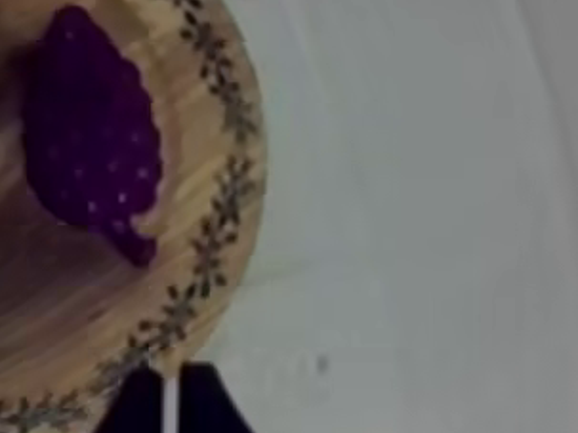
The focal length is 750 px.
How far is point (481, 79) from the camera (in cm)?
47.8
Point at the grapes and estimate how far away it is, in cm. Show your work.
Location: (90, 142)
Endpoints: (23, 141), (158, 132)
Apparent size = √((158 − 23)² + (141 − 132)²) = 135 px
Physical size ≈ 6.3 cm
Depth = focal length × physical size ÷ apparent size = 750 × 6.3 ÷ 135 = 35.0 cm
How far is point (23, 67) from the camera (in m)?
0.357
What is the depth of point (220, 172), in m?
0.387
